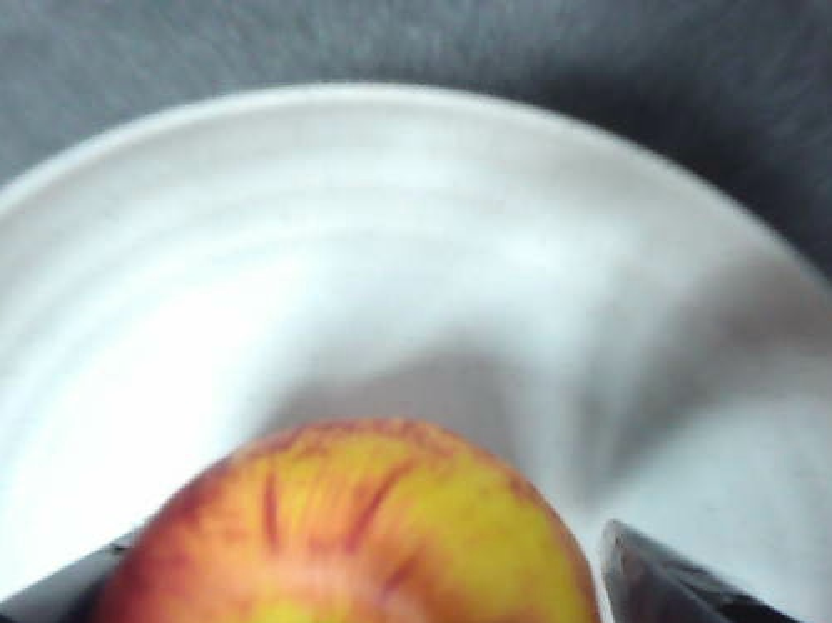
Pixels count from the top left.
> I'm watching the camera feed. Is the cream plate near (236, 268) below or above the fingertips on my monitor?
above
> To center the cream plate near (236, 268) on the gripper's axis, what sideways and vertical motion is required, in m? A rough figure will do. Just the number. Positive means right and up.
(-0.03, 0.05)
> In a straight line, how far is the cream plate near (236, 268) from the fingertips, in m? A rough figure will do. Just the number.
0.06
